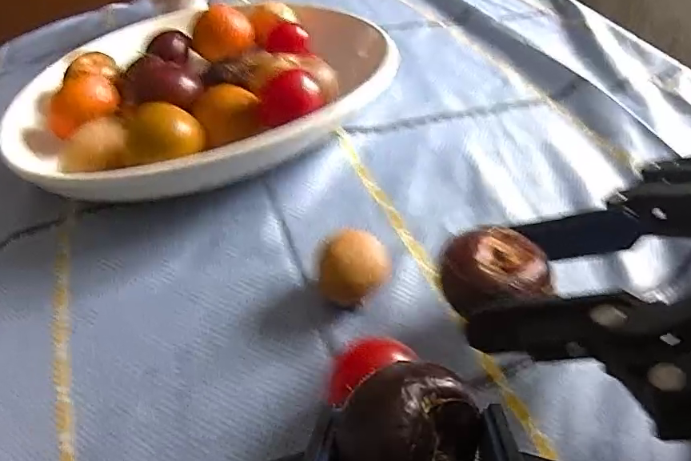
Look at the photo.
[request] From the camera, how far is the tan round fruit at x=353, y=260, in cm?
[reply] 17.6 cm
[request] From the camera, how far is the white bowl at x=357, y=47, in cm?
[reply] 30.1 cm
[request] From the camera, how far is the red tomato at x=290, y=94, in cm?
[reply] 20.3 cm
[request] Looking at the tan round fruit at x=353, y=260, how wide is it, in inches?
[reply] 1.1 in
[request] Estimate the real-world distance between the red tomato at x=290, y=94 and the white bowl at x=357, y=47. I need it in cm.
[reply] 12.7 cm
